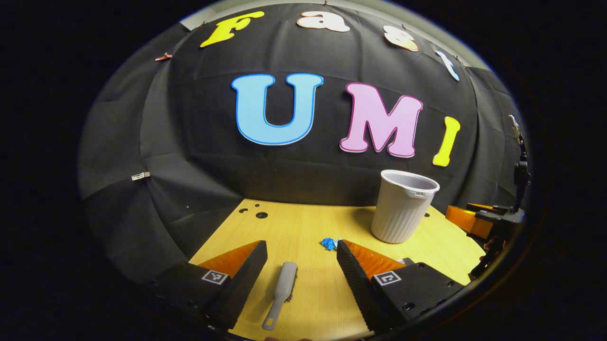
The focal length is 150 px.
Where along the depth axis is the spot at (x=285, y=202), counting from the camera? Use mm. roughly 781 mm
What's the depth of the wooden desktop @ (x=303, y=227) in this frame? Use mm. roughly 588 mm
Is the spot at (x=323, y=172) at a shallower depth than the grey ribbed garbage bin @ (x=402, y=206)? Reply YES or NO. NO
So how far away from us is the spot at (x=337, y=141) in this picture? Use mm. roughly 577 mm
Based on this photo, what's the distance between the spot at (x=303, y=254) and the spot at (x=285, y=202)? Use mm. roughly 383 mm
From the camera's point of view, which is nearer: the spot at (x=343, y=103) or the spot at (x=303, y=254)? the spot at (x=303, y=254)
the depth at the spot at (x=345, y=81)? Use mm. roughly 465 mm
